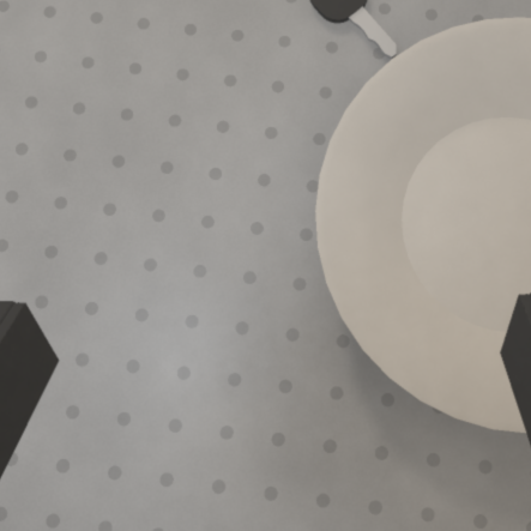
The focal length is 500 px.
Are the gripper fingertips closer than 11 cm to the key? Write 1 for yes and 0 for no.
0

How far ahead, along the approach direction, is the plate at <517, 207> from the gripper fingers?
~10.6 cm

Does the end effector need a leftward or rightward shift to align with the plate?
right

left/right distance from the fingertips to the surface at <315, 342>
right by 0.4 cm

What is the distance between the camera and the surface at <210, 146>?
~20.9 cm

